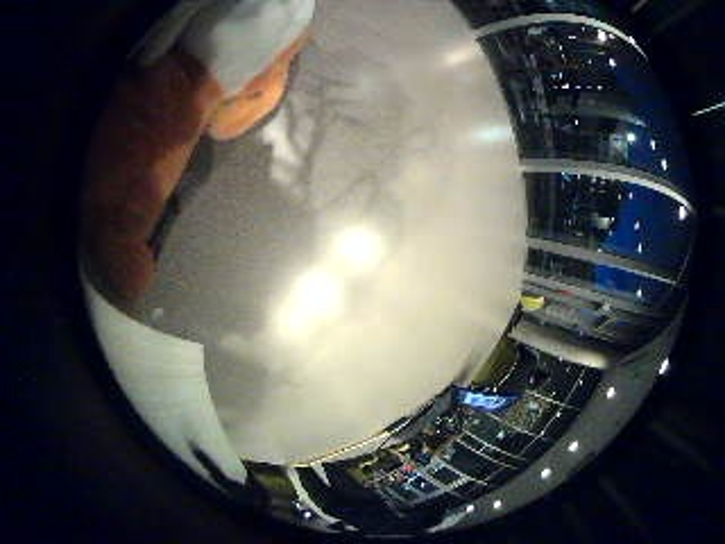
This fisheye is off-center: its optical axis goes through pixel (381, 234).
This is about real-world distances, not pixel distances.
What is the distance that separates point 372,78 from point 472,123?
0.16m

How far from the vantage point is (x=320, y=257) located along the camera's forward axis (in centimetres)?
11.6

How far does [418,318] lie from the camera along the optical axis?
0.654 ft

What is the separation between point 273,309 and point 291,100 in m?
0.14

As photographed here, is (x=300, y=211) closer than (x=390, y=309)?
Yes

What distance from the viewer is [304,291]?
0.11 m

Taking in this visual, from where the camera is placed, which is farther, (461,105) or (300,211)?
(461,105)

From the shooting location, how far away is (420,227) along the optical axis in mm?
170

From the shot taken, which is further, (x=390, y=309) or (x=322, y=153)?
(x=390, y=309)

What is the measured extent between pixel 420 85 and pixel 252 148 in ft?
0.54

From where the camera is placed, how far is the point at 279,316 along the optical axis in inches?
4.03

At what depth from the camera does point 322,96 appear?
0.310 feet

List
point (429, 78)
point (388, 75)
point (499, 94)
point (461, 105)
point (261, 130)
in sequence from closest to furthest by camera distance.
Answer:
point (261, 130), point (388, 75), point (429, 78), point (461, 105), point (499, 94)

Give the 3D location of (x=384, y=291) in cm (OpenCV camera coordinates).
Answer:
(0.1, 6.1, 15.7)

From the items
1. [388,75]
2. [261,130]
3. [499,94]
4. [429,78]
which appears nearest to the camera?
[261,130]

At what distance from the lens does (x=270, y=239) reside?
94 mm

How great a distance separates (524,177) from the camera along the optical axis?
5.638 feet

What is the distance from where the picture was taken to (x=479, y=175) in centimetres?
22.6

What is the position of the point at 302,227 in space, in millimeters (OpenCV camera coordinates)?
(-53, 0, 105)

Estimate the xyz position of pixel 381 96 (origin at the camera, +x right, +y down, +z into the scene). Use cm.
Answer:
(-0.1, -10.9, 11.9)

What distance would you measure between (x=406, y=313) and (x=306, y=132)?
20.0 centimetres

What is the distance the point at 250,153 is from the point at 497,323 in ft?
2.71

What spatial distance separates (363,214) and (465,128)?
18.3 centimetres
